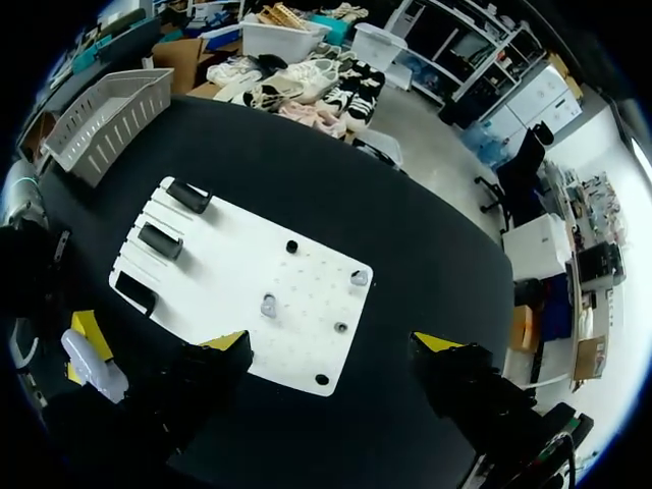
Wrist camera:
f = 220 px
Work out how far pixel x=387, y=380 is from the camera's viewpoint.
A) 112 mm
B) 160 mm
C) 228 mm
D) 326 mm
C
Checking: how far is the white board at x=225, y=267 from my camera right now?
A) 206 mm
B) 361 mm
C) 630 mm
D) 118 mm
A
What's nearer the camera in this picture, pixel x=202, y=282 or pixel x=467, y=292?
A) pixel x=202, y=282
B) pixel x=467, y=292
A
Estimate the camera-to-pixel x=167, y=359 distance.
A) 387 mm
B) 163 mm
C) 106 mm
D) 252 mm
B
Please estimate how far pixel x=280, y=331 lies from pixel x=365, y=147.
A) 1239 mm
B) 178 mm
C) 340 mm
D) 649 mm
A
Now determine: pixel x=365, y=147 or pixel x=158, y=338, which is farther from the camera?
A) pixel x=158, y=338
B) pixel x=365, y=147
B
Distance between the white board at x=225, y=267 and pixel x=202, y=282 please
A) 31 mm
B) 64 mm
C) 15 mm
A
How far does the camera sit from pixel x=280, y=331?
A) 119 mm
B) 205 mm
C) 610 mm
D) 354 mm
B
